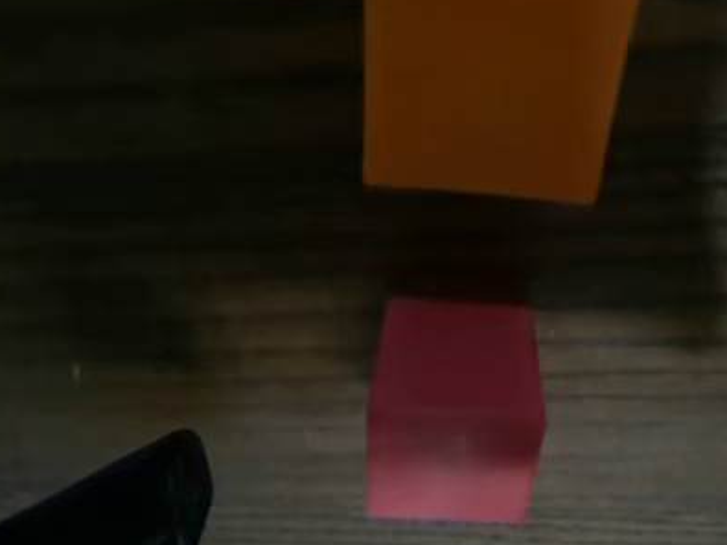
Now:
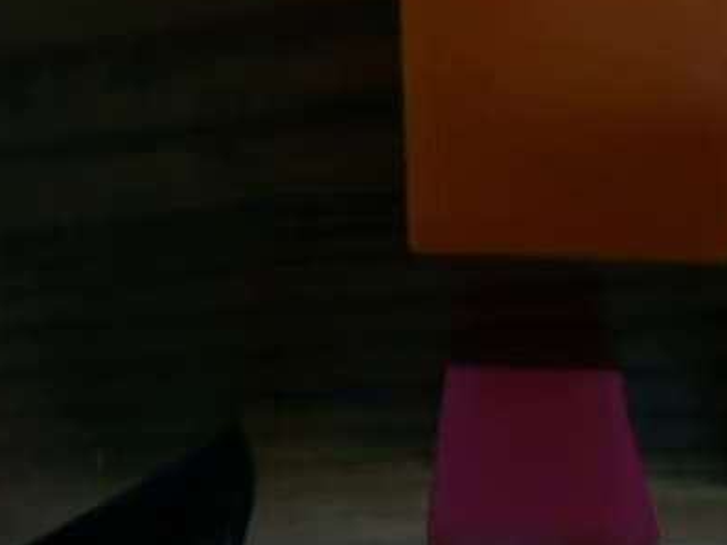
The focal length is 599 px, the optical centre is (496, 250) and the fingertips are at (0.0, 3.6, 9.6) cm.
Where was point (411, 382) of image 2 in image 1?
[356, 312]
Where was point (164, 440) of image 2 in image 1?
[137, 357]
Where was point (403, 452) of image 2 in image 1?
[349, 372]
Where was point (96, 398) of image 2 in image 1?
[79, 315]
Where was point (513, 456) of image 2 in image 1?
[439, 360]
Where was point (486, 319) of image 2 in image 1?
[421, 258]
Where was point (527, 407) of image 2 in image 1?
[452, 329]
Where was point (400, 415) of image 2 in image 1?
[347, 339]
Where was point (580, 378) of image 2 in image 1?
[498, 309]
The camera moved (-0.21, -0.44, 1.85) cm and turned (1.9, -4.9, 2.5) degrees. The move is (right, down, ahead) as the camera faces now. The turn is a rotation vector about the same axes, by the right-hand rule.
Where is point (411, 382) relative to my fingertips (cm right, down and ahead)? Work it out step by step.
In image 1: (356, 312)
Lens distortion: small
With the camera's turn undone = (356, 312) rotated by (-1.9, 4.9, -2.5) degrees = (412, 336)
Parallax in y = 336 - 382 = -46 px
Pixels from centre = 336 - 250 = 86 px
Depth = (focal length · move down - pixels from centre · move ahead) / parallax = (599 · (-0.44) - 86 · 1.85) / (-46) = (-263.56 - 159.1) / (-46) = -422.66 / (-46) = 9.2 cm
Right of the camera = (x - centre x) · depth / focal length = (411 - 496) · 9.2 / 599 = -1.3 cm
Down from the camera = (y - centre y) · depth / focal length = (382 - 250) · 9.2 / 599 = 2.0 cm
Offset = (right, down, depth) - fingertips = (-1.3, 2.0, 9.2) - (0.0, 3.6, 9.6) = (-1.3, -1.6, -0.4) cm
Between the fingers? maybe
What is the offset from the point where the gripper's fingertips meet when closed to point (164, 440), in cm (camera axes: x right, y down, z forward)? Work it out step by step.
In image 1: (137, 357)
Lens distortion: small
With the camera's turn undone = (137, 357) rotated by (-1.9, 4.9, -2.5) degrees = (206, 386)
Parallax in y = 386 - 440 = -54 px
Pixels from centre = 386 - 250 = 136 px
Depth = (focal length · move down - pixels from centre · move ahead) / parallax = (599 · (-0.44) - 136 · 1.85) / (-54) = (-263.56 - 251.6) / (-54) = -515.16 / (-54) = 9.5 cm
Right of the camera = (x - centre x) · depth / focal length = (164 - 496) · 9.5 / 599 = -5.3 cm
Down from the camera = (y - centre y) · depth / focal length = (440 - 250) · 9.5 / 599 = 3.0 cm
Offset = (right, down, depth) - fingertips = (-5.3, 3.0, 9.5) - (0.0, 3.6, 9.6) = (-5.3, -0.6, -0.1) cm
Between the fingers? no
